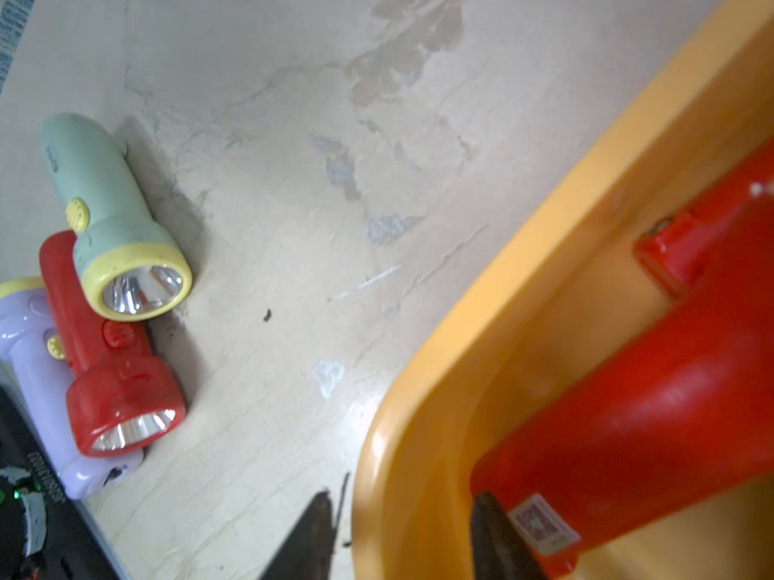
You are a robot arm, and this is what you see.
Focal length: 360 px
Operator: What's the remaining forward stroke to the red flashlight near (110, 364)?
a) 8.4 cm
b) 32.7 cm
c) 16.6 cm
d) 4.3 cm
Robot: a
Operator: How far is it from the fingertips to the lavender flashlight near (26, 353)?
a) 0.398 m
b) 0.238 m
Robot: b
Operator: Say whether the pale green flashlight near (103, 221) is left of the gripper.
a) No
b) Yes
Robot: b
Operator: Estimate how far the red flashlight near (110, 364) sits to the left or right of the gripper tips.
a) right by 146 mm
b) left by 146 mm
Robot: b
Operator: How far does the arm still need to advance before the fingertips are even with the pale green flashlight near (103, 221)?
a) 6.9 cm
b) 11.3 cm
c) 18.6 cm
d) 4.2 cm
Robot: b
